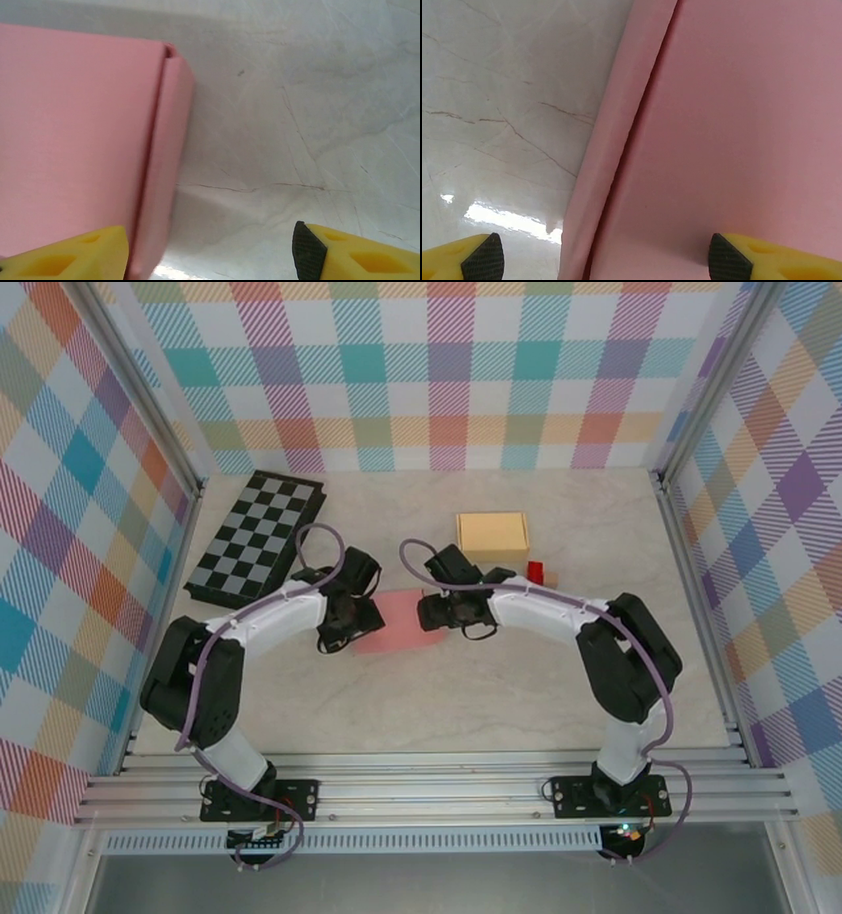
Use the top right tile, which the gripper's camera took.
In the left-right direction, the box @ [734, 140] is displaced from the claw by 3.9 cm right.
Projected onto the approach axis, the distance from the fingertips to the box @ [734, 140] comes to 1.5 cm.
